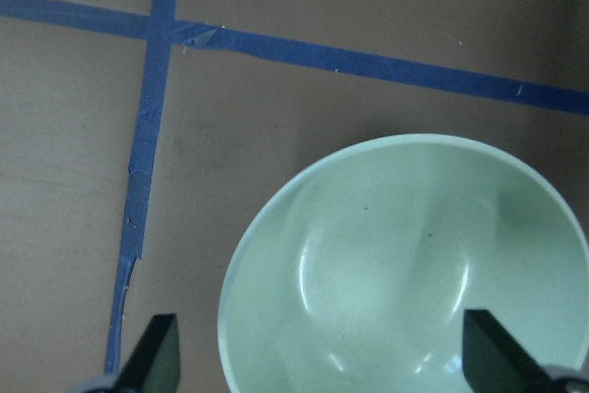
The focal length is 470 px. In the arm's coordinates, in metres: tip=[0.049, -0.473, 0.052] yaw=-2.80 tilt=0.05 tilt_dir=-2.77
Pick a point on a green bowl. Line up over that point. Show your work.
Green bowl: at (357, 269)
Going straight down, the gripper lands at: (303, 268)
Offset right in the image: about 0.026 m
Offset up in the image: about -0.003 m
Image right, in the arm's axes = (cos(yaw), sin(yaw)) = (cos(-2.80), sin(-2.80)) = (-0.942, -0.335)
Image up, in the arm's axes = (-sin(yaw), cos(yaw)) = (0.335, -0.942)
Move = offset right * image right + offset up * image up = 0.026 * (-0.942, -0.335) + (-0.003) * (0.335, -0.942) = (-0.025, -0.006) m
Goal = tip + move = (0.049, -0.473) + (-0.025, -0.006) = (0.024, -0.479) m
Length of the move = sqrt((-0.025)^2 + (-0.006)^2) = 0.026 m
Lined up before moving (within 0.02 m)? 0.026 >= 0.02, so no
